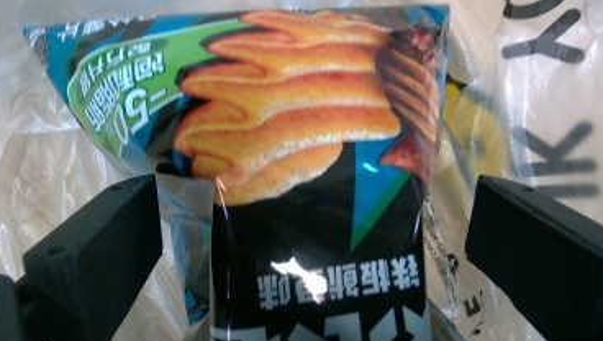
the point at column 426, row 323 or the point at column 13, row 66 farther away: The point at column 13, row 66.
the point at column 402, row 81 camera range: 98 millimeters.
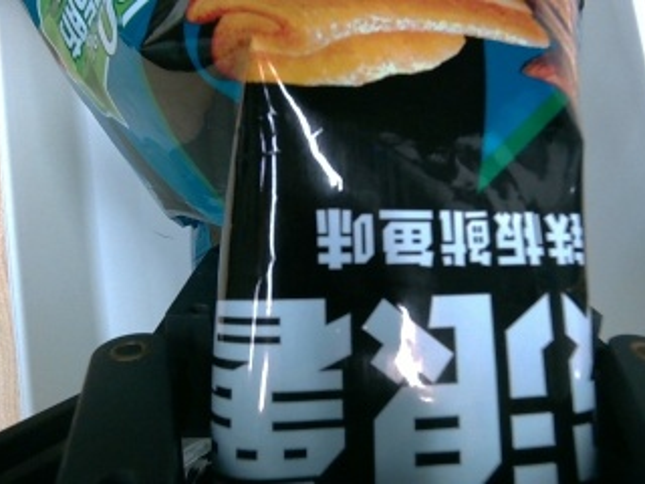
the snack bag seen at column 400, row 251 or the tray seen at column 67, row 263 farther away: The tray.
the point at column 41, row 87 camera range: 161 millimeters.
